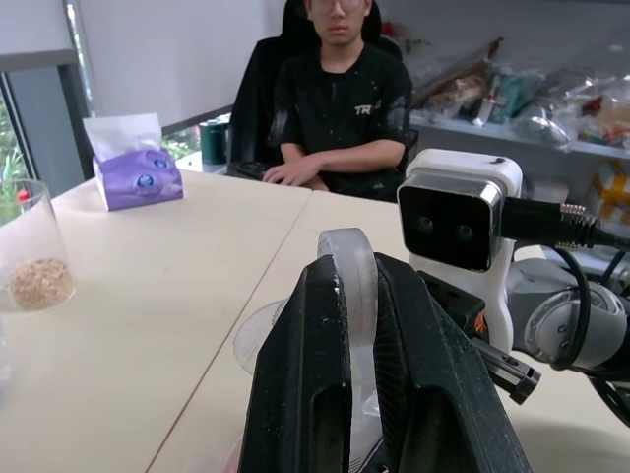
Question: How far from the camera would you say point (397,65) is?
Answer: Approximately 106.5 cm

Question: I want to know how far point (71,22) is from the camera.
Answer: Approximately 79.4 cm

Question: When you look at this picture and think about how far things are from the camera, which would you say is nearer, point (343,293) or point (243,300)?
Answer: Point (343,293)

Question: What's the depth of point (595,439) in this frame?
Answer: Approximately 31.2 cm

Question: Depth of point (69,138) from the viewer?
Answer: Approximately 87.7 cm

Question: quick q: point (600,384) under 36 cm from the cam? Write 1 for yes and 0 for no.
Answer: 1

